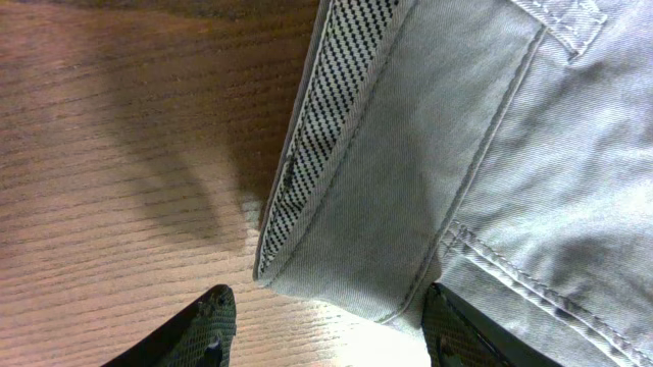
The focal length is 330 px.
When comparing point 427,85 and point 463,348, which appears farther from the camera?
point 427,85

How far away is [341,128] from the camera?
0.10 metres

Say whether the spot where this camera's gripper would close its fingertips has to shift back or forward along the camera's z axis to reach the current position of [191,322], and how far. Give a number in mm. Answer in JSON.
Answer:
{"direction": "back", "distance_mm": 27}

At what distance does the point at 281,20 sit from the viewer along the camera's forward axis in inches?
3.37

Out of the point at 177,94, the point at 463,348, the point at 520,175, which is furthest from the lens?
the point at 520,175

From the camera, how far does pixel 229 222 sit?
0.11m

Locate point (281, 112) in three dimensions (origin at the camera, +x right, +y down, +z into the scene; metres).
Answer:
(-0.014, -0.021, 0.095)

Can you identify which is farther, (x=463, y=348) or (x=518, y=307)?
(x=518, y=307)

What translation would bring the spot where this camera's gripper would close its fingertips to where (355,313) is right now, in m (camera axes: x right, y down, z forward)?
(0.010, 0.011, 0.020)

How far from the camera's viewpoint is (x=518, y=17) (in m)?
0.09

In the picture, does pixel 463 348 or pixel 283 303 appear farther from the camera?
pixel 283 303

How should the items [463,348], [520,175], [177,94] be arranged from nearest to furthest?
1. [463,348]
2. [177,94]
3. [520,175]

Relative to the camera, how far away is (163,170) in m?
0.10

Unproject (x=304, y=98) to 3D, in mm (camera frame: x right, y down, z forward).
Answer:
(-7, -24, 91)

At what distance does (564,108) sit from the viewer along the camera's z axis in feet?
0.34

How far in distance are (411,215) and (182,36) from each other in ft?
0.28

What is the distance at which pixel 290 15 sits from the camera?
0.280 feet

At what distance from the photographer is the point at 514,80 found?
0.10 meters

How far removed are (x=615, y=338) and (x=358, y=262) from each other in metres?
0.11

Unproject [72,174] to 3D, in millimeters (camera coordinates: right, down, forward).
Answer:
(-75, -3, 96)

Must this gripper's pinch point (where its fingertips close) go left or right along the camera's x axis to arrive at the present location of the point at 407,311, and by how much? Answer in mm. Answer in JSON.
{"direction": "right", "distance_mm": 28}

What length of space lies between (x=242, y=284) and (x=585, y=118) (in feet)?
0.42

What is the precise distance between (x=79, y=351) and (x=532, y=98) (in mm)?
181

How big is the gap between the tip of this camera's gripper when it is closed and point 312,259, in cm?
1.5

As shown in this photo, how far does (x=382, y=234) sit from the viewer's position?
0.11m

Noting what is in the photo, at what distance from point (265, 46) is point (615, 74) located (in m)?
0.10

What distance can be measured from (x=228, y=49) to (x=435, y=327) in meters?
0.09
